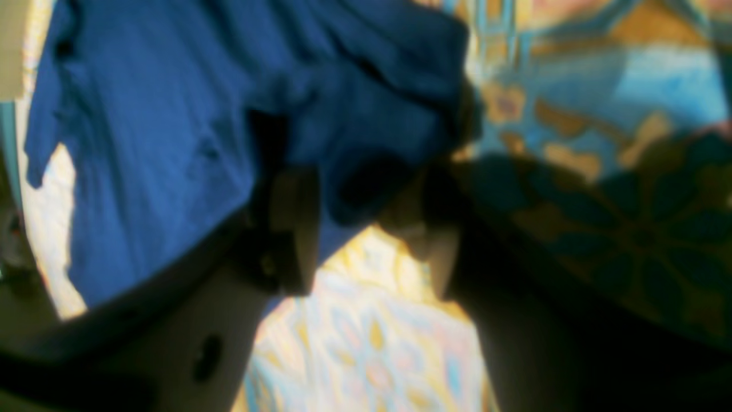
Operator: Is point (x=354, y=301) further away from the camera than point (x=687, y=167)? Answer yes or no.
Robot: yes
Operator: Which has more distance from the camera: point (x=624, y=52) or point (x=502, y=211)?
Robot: point (x=502, y=211)
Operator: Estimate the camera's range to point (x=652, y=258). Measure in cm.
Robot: 8.5
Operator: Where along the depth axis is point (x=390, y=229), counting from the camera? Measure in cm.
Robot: 13.2
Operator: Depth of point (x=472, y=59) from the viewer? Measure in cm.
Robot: 10.3
